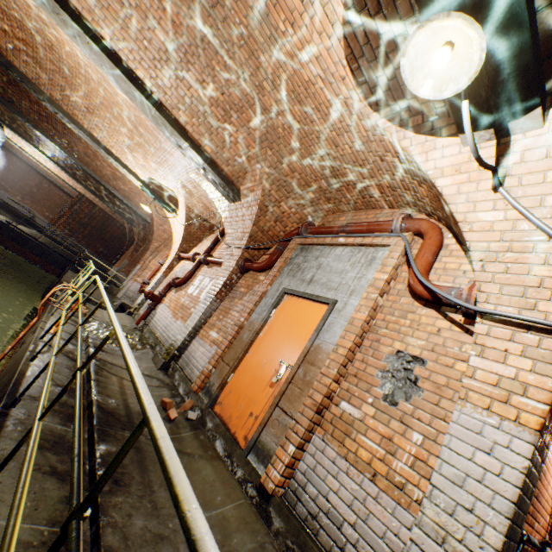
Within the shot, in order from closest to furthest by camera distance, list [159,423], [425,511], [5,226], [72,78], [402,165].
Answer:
[159,423] < [425,511] < [402,165] < [72,78] < [5,226]

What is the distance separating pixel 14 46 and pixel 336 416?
1092cm

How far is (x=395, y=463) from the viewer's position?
2.34m

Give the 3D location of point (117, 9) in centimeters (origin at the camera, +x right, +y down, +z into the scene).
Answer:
(-228, -385, 398)

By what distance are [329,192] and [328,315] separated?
7.96ft

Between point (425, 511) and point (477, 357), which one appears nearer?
point (425, 511)

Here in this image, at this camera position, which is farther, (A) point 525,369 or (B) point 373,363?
(B) point 373,363

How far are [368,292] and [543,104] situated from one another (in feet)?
7.22

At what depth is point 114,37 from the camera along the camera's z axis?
4367 mm

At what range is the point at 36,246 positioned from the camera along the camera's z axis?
17.6 metres

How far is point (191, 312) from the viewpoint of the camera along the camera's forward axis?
6902mm

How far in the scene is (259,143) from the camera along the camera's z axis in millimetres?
4848

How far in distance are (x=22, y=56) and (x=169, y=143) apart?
4618 mm

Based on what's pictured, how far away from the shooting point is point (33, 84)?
7.70 metres

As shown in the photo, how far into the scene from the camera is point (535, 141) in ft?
7.20

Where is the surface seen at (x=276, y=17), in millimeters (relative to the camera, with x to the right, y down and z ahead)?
(5, -2813, 3006)

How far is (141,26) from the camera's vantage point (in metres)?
4.04

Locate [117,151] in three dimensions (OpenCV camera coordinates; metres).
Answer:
(-5.00, -3.94, 8.73)

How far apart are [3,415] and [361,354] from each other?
140 inches

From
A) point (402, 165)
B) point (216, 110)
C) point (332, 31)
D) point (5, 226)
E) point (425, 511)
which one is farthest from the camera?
point (5, 226)

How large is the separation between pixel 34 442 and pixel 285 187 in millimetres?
4828

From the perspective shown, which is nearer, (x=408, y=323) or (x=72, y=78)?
(x=408, y=323)

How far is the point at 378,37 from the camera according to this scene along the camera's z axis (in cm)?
247
